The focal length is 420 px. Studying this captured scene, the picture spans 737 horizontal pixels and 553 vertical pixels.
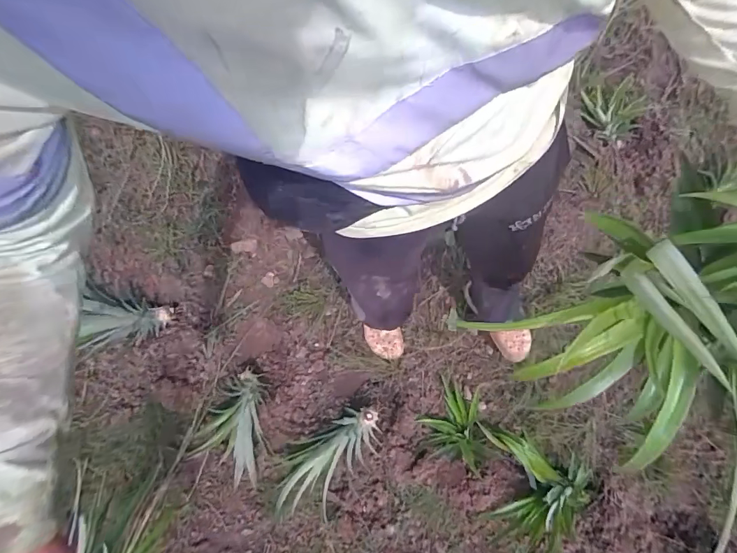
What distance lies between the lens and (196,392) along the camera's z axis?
1309 mm

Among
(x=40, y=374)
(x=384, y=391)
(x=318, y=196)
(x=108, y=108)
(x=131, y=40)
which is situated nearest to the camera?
(x=131, y=40)

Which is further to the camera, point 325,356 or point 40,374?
point 325,356

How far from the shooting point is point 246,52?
0.756ft

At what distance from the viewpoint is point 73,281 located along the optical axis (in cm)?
36.8

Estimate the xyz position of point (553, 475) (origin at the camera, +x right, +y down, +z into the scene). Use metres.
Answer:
(0.562, 0.602, 1.201)

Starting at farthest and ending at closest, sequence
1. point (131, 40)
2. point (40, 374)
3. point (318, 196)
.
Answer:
point (318, 196) → point (40, 374) → point (131, 40)

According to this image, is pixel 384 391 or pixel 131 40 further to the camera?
pixel 384 391

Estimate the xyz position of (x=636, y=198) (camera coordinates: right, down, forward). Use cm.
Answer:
(86.9, -25.2, 130.9)

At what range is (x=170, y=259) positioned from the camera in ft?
4.427

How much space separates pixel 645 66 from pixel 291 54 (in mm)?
1509

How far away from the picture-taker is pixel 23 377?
0.346 m

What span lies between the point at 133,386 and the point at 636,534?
166.1 cm

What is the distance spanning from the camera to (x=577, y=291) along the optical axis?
1.282 meters

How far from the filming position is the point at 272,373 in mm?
1360

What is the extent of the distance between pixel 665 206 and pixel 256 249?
1.313 meters

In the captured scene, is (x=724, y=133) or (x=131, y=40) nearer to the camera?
(x=131, y=40)

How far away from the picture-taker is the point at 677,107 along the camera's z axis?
1.331 meters

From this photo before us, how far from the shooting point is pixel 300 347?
4.357 feet

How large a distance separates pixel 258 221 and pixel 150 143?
38.7 cm

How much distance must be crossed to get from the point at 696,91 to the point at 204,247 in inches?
66.24

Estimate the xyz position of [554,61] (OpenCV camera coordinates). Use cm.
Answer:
(13.9, -15.9, 31.0)

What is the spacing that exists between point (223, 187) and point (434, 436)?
1.029m
